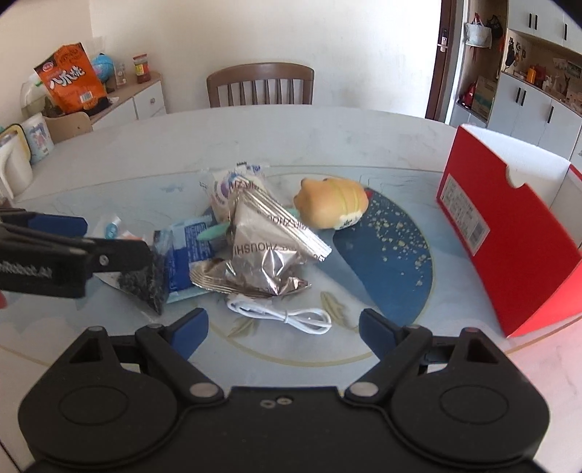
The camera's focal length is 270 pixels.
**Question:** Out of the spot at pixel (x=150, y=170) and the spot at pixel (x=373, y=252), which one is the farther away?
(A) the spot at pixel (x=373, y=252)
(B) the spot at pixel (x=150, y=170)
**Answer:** (B) the spot at pixel (x=150, y=170)

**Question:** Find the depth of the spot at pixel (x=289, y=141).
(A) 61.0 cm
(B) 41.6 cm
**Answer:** (B) 41.6 cm

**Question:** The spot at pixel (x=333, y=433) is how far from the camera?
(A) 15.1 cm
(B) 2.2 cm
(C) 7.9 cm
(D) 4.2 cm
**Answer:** (D) 4.2 cm

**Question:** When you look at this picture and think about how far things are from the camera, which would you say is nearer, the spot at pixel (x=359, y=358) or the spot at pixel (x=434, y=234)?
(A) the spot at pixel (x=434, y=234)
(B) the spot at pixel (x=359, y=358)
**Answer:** (B) the spot at pixel (x=359, y=358)

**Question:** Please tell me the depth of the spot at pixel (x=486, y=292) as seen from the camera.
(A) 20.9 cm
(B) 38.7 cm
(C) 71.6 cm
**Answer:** (A) 20.9 cm

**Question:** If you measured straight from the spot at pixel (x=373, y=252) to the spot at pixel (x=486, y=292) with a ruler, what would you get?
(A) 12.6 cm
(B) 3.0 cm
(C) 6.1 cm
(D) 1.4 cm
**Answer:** (A) 12.6 cm

